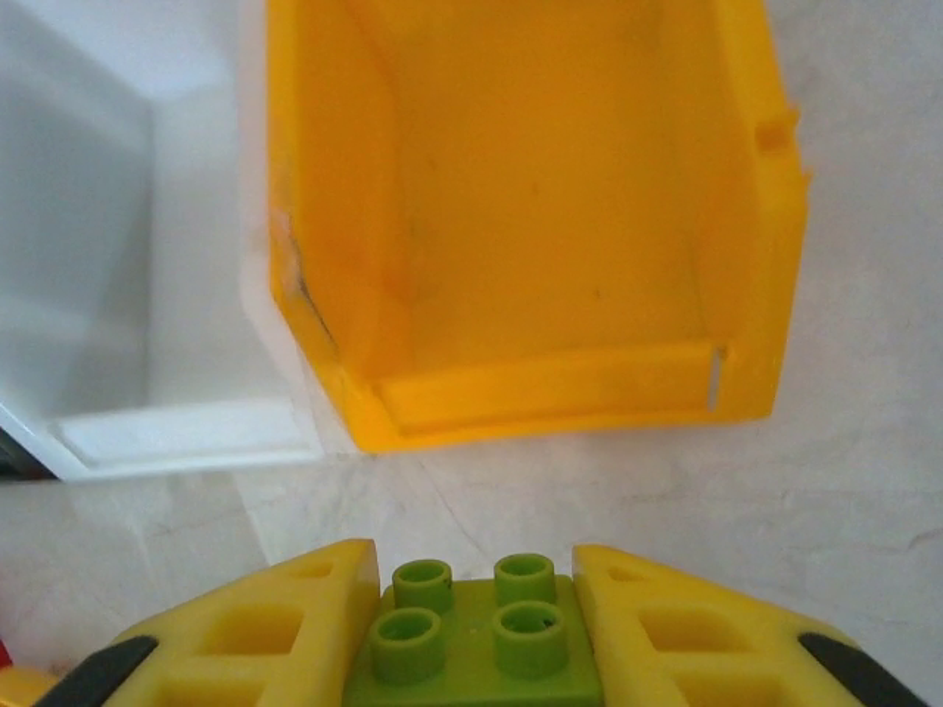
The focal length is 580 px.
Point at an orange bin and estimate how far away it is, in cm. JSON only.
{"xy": [531, 221], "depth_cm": 20.7}
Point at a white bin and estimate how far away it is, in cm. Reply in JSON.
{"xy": [89, 295], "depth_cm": 22.1}
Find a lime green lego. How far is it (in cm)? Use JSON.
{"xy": [479, 645], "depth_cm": 7.0}
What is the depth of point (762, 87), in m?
0.12
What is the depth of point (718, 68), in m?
0.13
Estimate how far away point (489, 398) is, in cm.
16.4
